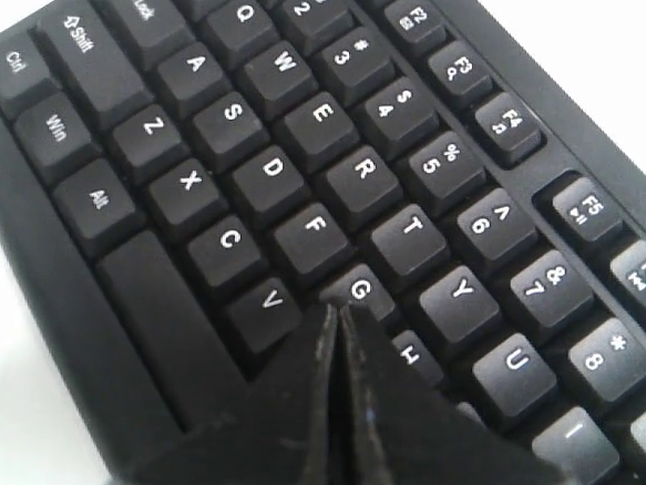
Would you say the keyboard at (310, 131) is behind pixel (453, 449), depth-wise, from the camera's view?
Yes.
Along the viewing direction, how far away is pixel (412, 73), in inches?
Looks like 5.7 in.
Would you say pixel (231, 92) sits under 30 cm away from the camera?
Yes.
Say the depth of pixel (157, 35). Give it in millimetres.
Depth: 150 mm.
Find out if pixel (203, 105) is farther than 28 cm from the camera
No.
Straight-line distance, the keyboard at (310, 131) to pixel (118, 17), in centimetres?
~6.6 cm
